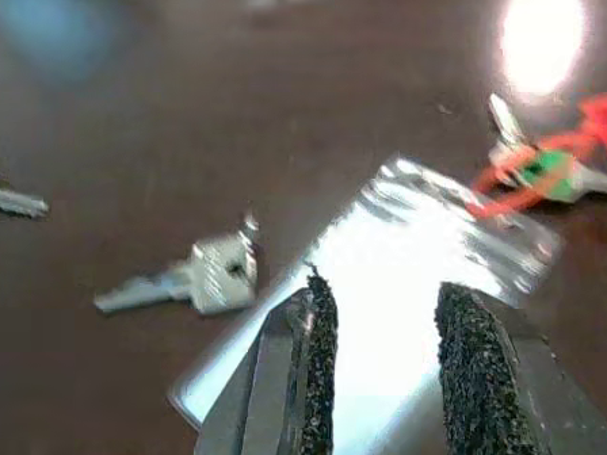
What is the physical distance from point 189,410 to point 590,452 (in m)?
0.091

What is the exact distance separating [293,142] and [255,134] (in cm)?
1.5

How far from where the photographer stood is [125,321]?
0.151m

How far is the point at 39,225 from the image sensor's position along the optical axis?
18.2cm

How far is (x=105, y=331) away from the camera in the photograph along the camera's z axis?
5.90 inches

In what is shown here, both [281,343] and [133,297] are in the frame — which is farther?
[133,297]

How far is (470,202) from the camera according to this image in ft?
0.493

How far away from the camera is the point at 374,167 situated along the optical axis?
0.167 metres

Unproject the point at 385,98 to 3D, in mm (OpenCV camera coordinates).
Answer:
(28, -45, 185)

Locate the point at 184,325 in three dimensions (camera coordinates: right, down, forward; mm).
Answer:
(-32, 27, 146)

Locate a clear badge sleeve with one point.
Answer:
[362,285]

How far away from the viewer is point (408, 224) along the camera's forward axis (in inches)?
5.96

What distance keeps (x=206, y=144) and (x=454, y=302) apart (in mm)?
119

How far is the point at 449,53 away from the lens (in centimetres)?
19.1

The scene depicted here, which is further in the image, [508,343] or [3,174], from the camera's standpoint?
[3,174]

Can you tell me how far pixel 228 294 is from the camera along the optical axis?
0.479 feet

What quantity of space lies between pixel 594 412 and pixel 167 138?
6.36 inches

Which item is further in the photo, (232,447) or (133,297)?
(133,297)
